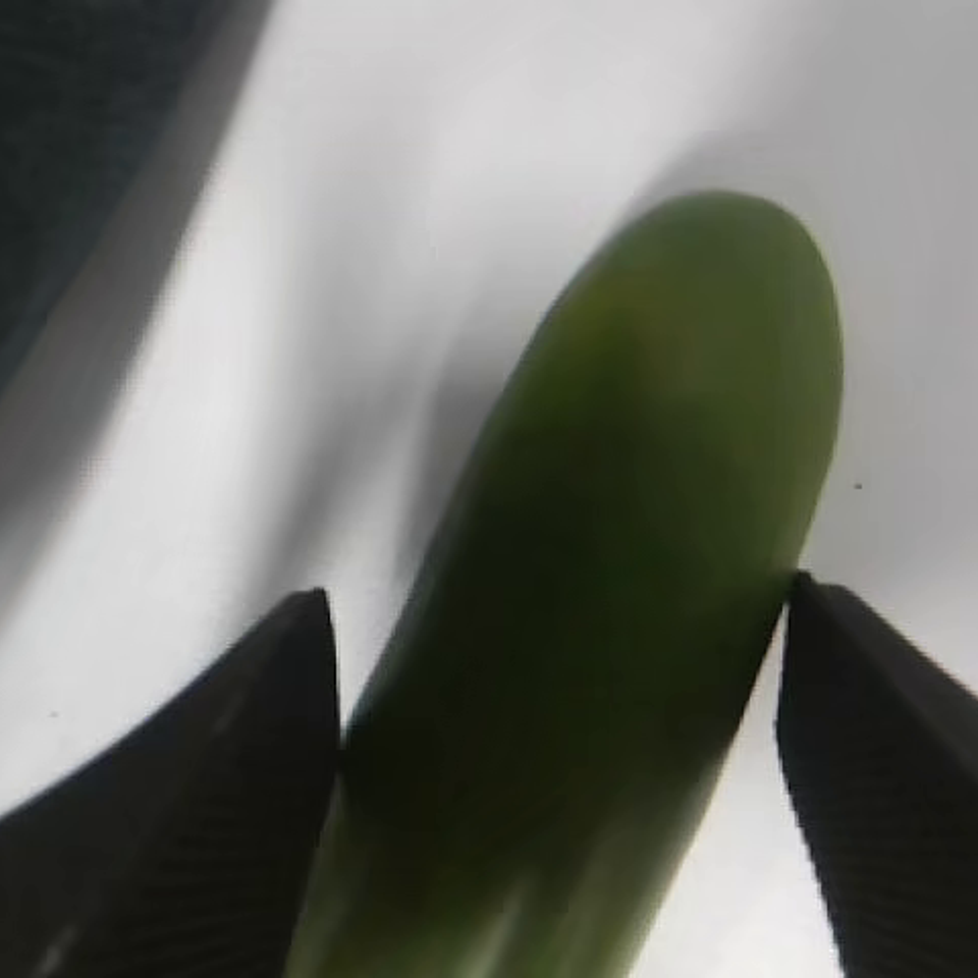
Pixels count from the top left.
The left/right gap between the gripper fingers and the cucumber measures 0.002 m to the left.
